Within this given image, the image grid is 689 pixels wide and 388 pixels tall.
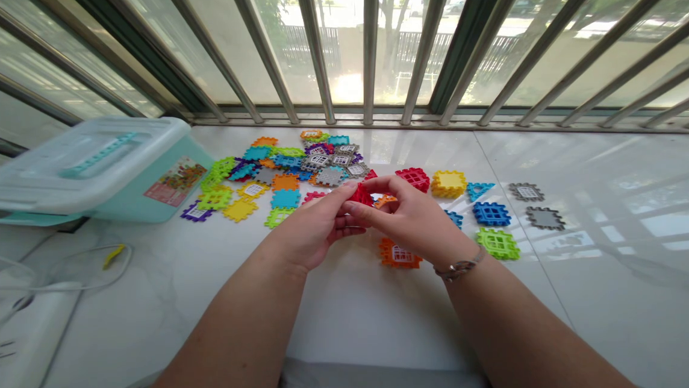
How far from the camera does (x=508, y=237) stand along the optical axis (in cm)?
27.6

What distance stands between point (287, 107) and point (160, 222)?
0.41 metres

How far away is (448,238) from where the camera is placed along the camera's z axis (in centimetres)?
17.4

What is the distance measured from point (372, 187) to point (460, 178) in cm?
19.6

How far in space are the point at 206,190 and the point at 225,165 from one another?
0.250 feet

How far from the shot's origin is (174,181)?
360mm

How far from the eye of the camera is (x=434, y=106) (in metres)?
0.48

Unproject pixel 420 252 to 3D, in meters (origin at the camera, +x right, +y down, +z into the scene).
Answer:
(0.076, 0.076, 0.180)

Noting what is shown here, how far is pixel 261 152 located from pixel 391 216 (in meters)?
0.36

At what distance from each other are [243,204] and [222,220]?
0.161 ft

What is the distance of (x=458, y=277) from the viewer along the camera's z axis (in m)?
0.17

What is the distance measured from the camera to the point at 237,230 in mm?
345

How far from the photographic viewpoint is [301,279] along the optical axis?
0.648ft

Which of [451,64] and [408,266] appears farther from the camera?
[451,64]

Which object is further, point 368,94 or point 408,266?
point 368,94

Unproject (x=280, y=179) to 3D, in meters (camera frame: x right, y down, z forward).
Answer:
(-0.127, -0.038, 0.388)

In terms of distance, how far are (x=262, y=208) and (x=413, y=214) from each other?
283 millimetres

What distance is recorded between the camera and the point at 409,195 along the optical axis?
20.8cm

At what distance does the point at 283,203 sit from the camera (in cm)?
35.8

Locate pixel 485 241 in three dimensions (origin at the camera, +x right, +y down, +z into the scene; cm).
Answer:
(22.1, 9.7, 27.6)
